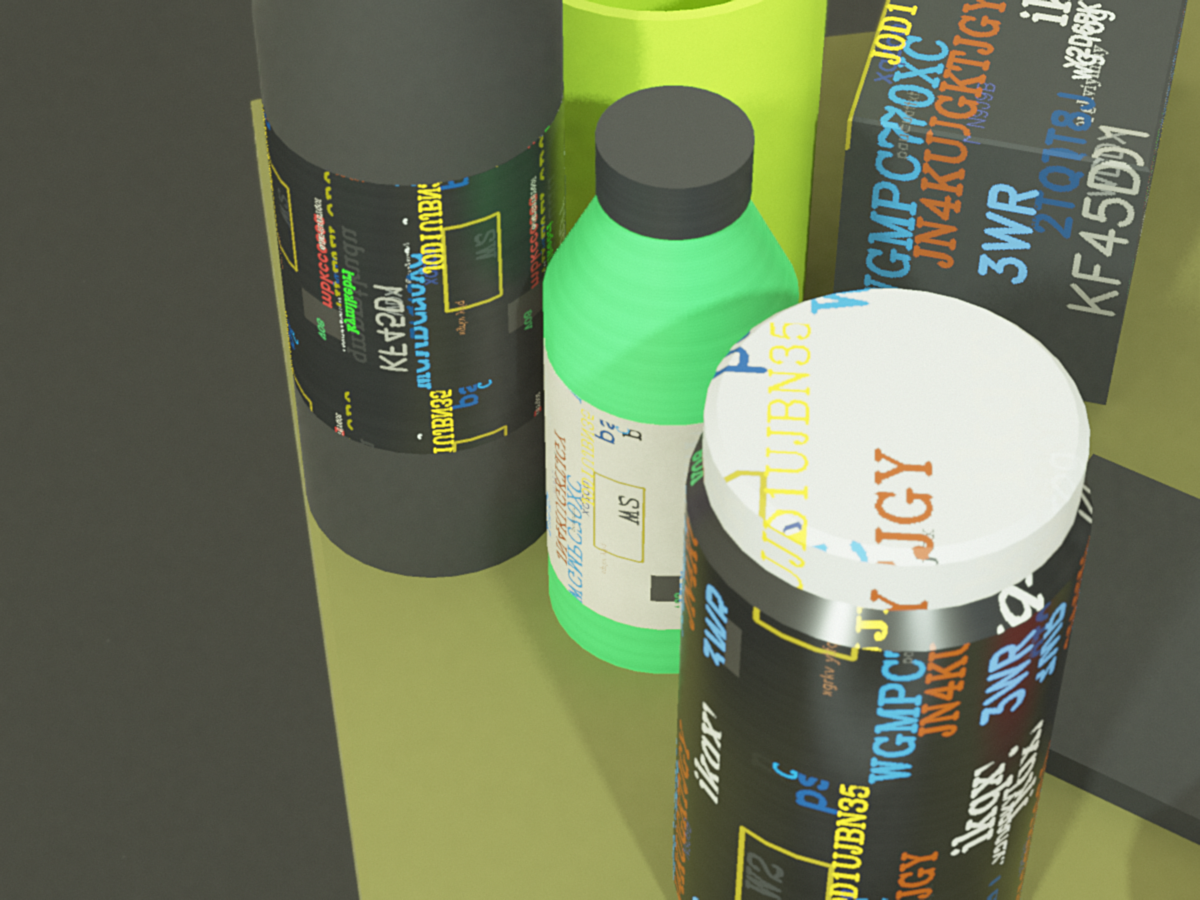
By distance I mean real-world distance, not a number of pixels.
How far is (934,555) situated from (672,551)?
13.3cm

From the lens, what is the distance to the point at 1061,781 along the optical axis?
0.581m

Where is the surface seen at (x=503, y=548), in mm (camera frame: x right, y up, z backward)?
(-21, -22, -619)

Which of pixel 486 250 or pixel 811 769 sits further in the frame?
pixel 486 250

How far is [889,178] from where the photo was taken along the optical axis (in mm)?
623

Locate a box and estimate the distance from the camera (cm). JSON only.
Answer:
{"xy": [1011, 162], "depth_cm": 61.1}

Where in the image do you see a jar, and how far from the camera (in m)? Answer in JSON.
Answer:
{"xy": [875, 603], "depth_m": 0.452}

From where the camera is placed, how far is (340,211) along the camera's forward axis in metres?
0.544

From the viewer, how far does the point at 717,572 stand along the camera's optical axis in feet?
1.532

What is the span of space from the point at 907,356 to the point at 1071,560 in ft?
0.144

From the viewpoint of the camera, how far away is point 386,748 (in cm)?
58.7

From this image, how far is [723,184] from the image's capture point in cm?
51.7

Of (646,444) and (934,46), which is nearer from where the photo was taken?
(646,444)

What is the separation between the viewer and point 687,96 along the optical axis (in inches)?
20.94

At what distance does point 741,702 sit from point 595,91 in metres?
0.169

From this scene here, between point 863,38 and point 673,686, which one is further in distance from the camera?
point 863,38

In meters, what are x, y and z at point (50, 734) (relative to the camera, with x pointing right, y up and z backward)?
(-0.339, -0.176, -1.725)

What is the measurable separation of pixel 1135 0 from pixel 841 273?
0.092 meters

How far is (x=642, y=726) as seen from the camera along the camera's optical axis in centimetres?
59.1
